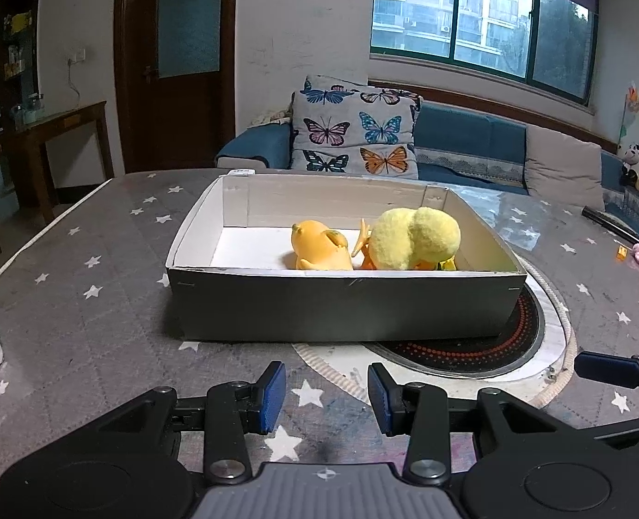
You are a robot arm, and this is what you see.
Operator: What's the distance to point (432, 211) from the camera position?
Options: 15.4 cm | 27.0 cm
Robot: 27.0 cm
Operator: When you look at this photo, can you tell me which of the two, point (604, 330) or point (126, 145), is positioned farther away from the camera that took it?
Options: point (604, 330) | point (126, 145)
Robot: point (126, 145)
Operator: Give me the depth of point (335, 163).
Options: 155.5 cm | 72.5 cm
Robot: 155.5 cm
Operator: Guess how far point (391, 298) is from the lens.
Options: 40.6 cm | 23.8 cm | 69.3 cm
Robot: 23.8 cm
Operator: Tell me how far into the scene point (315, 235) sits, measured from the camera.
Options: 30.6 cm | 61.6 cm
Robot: 30.6 cm
